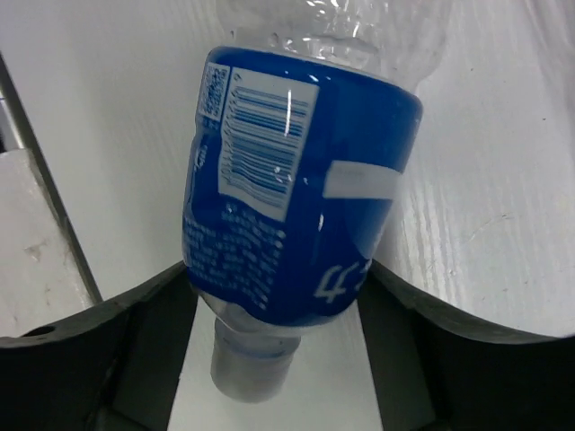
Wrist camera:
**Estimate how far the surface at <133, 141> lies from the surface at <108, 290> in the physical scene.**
~0.075 m

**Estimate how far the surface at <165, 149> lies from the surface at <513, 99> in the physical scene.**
~0.134 m

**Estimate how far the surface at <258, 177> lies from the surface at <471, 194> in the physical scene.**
~0.089 m

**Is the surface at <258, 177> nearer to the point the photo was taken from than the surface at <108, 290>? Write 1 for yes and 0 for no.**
1

